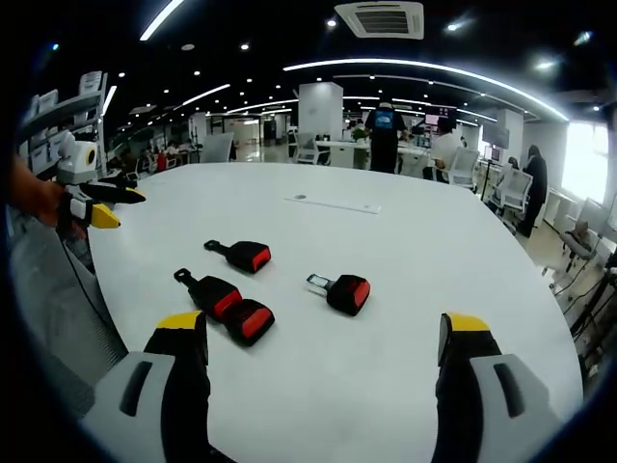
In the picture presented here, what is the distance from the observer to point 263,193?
2.407 feet

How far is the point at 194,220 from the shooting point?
20.42 inches

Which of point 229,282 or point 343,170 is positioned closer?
point 229,282

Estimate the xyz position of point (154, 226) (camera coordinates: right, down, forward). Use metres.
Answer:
(-0.482, -0.006, 0.480)

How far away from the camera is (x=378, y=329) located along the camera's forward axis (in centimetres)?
22.3

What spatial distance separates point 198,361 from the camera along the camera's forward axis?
66mm

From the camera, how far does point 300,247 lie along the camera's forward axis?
40.0 centimetres

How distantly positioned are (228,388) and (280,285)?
17.6cm

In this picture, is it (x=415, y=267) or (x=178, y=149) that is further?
(x=178, y=149)

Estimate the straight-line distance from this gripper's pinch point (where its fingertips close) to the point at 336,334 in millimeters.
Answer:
118

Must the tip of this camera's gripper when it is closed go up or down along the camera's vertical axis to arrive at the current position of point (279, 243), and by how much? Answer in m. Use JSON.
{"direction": "up", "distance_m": 0.030}

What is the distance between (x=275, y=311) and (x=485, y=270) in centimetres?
41.1

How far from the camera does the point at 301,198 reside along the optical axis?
0.667 metres

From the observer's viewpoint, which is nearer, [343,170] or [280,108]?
[343,170]

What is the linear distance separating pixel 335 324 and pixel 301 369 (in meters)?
0.076

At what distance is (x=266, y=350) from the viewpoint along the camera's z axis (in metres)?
0.196

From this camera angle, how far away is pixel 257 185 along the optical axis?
2.703 ft

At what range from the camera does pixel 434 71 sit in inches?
122.02

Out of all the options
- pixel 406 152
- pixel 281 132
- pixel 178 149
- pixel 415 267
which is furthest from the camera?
pixel 281 132

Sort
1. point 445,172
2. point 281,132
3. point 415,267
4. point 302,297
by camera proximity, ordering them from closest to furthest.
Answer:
point 302,297
point 415,267
point 445,172
point 281,132

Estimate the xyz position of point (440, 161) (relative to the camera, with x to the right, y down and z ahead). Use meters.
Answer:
(1.658, -0.875, 2.218)

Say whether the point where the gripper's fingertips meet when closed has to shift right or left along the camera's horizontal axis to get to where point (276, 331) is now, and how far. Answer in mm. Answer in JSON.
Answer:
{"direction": "left", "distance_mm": 50}

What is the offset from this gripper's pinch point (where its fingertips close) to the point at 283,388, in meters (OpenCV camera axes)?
(-0.034, 0.097, 0.029)

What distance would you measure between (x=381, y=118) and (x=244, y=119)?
4748mm

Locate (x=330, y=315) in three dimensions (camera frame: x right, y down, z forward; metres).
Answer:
(0.021, 0.114, 0.247)

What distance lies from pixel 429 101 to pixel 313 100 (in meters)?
3.473

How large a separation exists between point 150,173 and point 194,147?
1.350m
